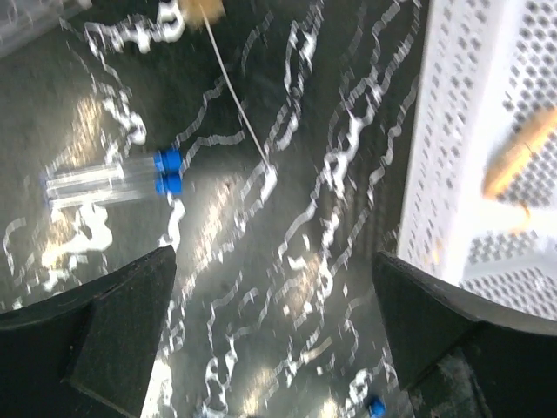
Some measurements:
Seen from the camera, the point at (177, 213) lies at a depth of 9.9 inches.
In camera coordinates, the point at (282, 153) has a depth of 10.2 inches.
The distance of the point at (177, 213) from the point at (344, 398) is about 11.1 inches.
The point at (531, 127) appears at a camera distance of 11.8 inches.
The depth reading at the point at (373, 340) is 14.0 inches.
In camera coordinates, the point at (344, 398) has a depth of 14.7 inches.
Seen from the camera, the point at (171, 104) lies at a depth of 8.8 inches.
